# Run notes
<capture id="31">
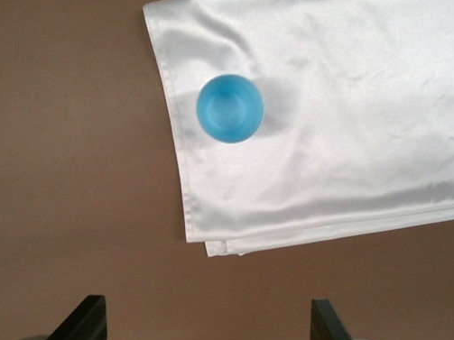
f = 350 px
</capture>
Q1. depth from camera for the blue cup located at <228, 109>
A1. Approx. 38.0cm.

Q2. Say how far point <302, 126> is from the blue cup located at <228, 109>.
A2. Approx. 13.5cm.

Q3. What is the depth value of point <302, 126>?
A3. Approx. 47.0cm.

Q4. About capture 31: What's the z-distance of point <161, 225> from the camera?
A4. Approx. 50.4cm.

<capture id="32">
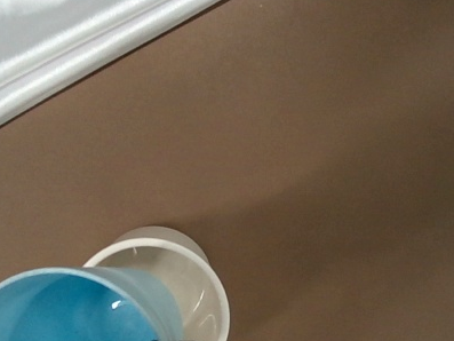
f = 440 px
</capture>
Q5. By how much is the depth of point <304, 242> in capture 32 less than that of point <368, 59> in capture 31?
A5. 11.7cm.

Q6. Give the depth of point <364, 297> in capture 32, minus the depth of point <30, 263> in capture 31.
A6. -18.0cm.

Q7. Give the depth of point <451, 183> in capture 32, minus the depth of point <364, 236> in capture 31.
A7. -15.0cm.

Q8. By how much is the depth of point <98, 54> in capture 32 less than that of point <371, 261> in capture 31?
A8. 19.2cm.

